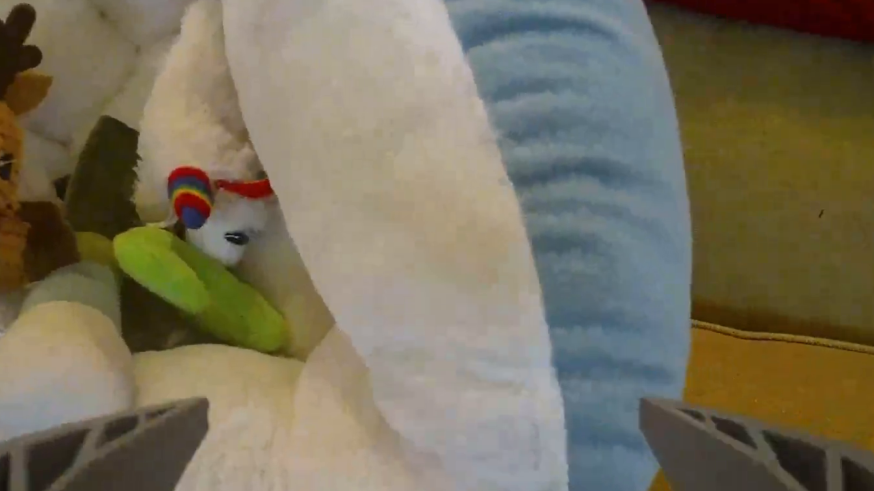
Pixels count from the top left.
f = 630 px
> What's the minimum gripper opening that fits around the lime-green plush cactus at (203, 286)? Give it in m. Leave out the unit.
0.034
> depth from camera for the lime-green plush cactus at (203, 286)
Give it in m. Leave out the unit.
0.326
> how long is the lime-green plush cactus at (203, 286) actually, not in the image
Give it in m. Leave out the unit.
0.108
